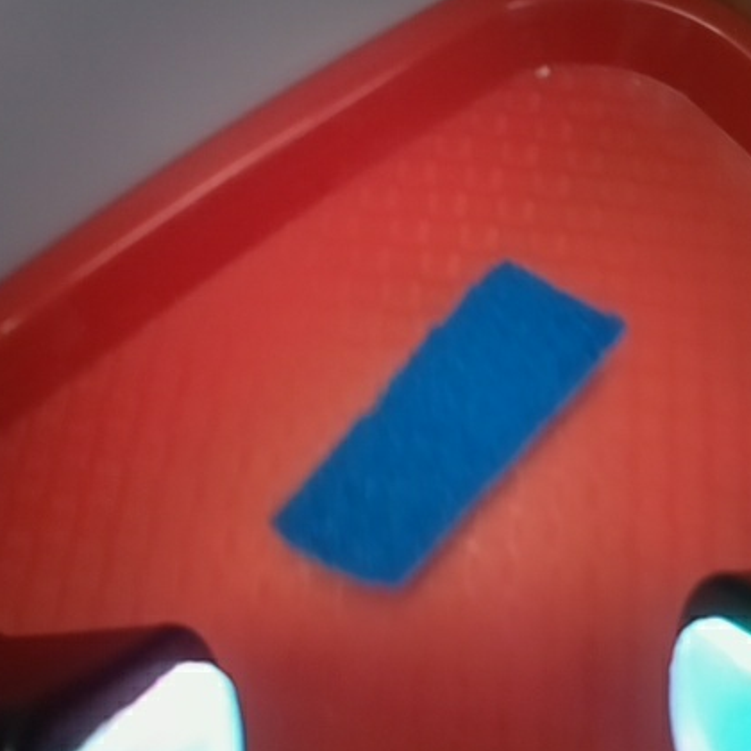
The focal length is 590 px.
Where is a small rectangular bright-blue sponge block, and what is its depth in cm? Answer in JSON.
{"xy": [449, 421], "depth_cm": 11.7}
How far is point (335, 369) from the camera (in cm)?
12.8
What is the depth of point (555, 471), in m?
0.13
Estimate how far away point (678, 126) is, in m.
0.15
